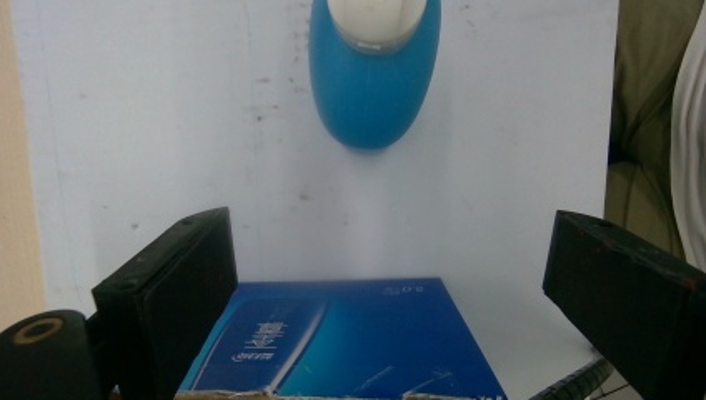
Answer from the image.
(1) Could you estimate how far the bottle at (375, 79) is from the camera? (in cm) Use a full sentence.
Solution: The bottle at (375, 79) appears at a camera distance of 13.6 centimetres.
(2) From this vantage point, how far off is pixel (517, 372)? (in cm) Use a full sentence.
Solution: The z-distance from the camera to pixel (517, 372) is 34.0 centimetres.
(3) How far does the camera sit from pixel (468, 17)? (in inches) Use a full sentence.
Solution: The z-distance from the camera to pixel (468, 17) is 11.9 inches.
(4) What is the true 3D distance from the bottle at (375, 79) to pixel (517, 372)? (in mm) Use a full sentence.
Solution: Going straight from the bottle at (375, 79) to pixel (517, 372) covers 326 millimetres.
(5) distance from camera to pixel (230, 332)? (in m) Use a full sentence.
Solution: Pixel (230, 332) is at a depth of 0.222 metres.
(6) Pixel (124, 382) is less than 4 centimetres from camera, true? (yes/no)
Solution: No.
